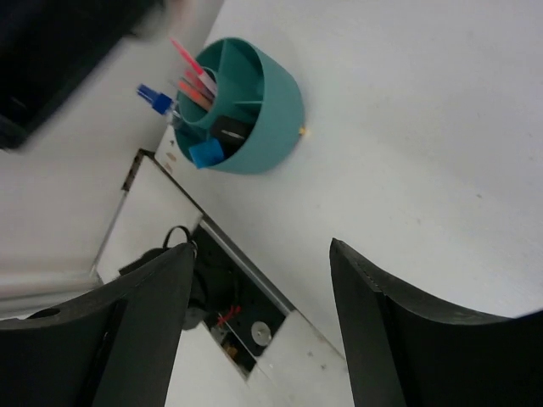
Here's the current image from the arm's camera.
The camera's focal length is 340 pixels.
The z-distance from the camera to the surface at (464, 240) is 0.304 m.
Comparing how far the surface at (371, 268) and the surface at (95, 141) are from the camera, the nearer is the surface at (371, 268).
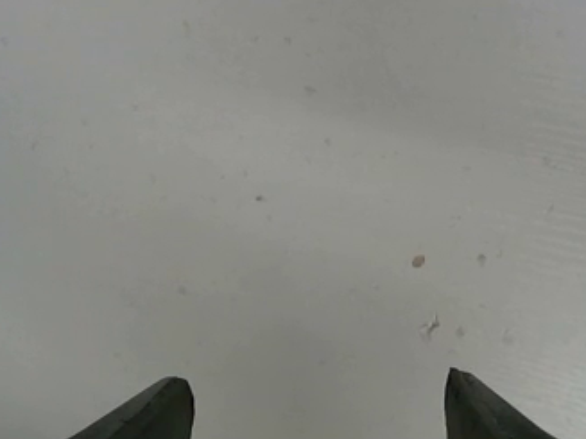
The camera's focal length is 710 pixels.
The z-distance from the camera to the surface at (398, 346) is 0.286 m.
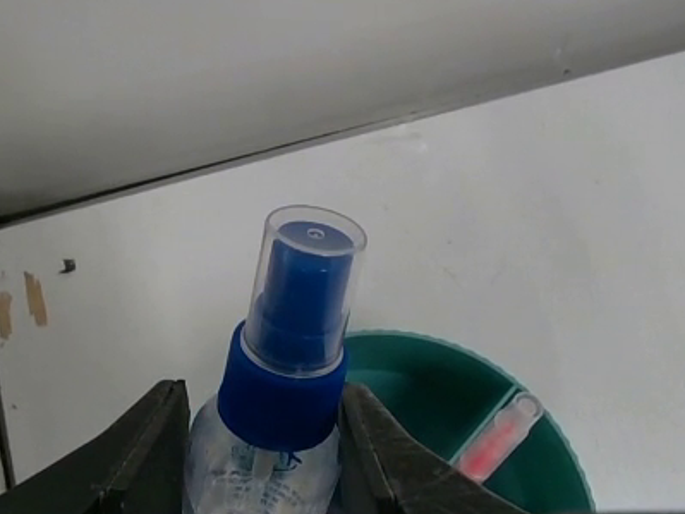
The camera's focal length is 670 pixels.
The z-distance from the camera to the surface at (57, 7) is 0.285 m.
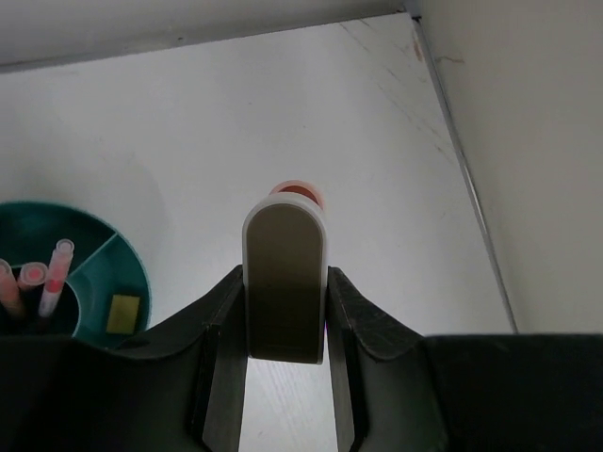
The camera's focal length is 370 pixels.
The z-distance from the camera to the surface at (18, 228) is 0.292 m.
